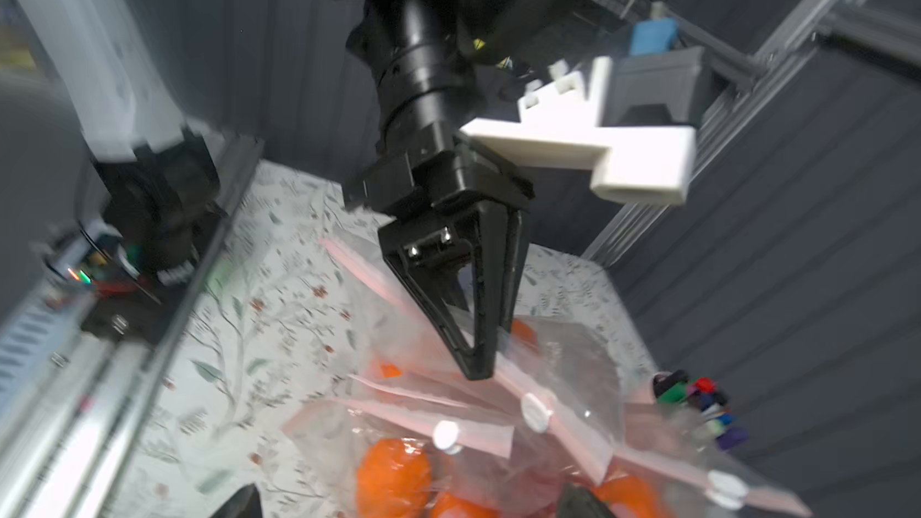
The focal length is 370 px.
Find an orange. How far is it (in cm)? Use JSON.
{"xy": [394, 475], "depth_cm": 31.7}
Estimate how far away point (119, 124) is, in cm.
29.2
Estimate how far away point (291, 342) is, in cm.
41.5
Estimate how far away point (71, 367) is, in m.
0.32
